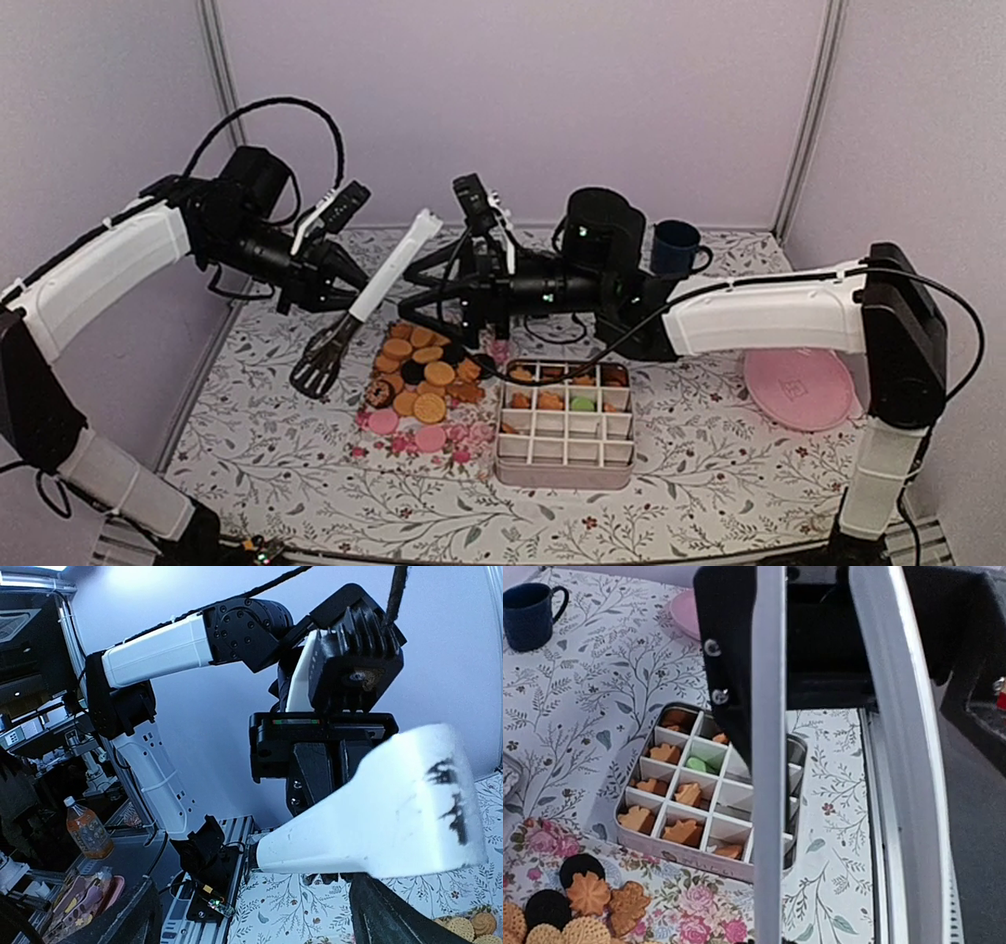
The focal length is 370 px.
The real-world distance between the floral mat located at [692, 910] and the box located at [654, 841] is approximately 8 centimeters.
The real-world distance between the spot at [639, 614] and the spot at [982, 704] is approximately 64 centimeters.
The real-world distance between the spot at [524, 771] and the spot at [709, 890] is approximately 26 centimeters.
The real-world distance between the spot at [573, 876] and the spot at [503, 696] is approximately 31 centimeters.
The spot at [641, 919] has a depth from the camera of 32 centimeters.
